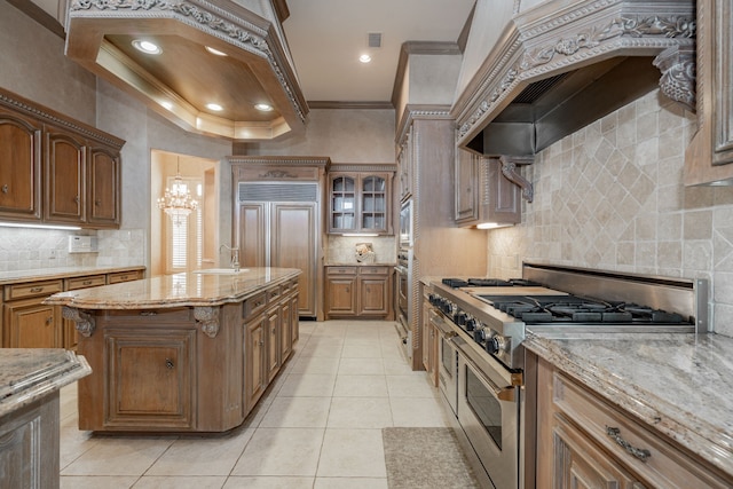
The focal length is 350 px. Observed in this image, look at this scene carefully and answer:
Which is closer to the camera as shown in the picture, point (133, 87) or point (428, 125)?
point (133, 87)

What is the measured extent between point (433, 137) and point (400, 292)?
188 centimetres

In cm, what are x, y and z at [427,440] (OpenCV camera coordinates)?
(38, 123, 220)

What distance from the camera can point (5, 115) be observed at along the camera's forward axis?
314 cm

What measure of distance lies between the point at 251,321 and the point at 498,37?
7.06ft

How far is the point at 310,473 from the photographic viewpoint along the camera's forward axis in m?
1.89

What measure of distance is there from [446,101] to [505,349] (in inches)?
114

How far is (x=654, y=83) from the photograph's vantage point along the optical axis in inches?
56.6

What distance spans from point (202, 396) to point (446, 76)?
357 cm

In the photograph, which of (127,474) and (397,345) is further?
(397,345)

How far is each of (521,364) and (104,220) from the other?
5008 millimetres

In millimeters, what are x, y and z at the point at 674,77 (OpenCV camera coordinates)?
(989, -538, 1129)

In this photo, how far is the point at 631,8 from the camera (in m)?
1.13

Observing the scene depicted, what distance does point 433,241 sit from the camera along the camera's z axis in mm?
3432

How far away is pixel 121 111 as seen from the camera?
4.70 m

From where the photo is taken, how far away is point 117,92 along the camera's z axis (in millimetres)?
4691

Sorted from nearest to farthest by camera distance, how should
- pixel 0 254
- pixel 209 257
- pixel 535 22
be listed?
1. pixel 535 22
2. pixel 0 254
3. pixel 209 257

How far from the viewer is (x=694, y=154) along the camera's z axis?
3.24ft

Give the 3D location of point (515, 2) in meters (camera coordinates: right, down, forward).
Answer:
(0.60, -0.97, 1.40)

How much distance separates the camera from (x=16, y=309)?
2982 mm

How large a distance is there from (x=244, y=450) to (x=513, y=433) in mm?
1596

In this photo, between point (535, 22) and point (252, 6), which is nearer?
point (535, 22)

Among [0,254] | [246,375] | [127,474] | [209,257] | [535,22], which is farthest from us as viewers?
[209,257]
